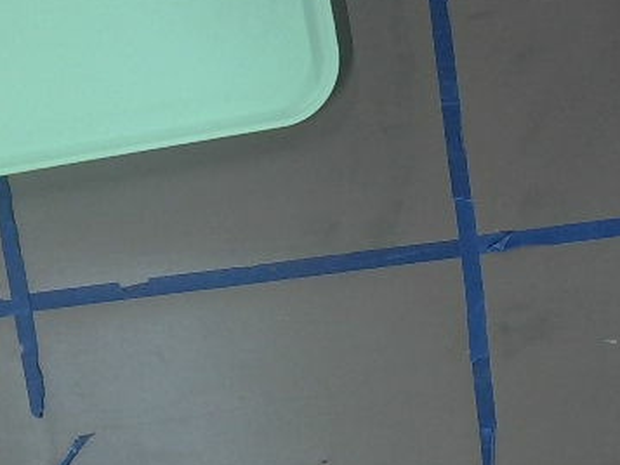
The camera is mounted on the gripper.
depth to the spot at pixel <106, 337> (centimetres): 44.9
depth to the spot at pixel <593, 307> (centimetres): 42.5
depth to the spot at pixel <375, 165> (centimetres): 42.9
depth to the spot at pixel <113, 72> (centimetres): 43.5
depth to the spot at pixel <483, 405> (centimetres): 43.4
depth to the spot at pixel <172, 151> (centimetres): 43.8
